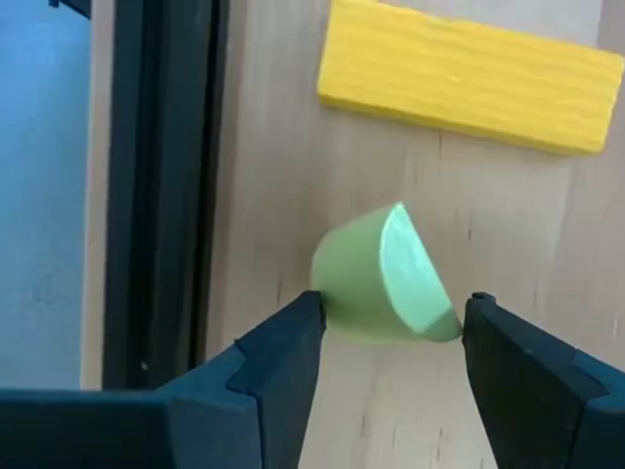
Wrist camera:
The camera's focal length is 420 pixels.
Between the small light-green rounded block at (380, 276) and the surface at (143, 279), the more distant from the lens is the surface at (143, 279).
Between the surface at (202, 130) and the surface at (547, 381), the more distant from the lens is the surface at (202, 130).
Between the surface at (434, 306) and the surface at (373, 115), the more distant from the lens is the surface at (373, 115).
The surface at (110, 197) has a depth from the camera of 11 cm.
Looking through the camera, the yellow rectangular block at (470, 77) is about 10 cm away.
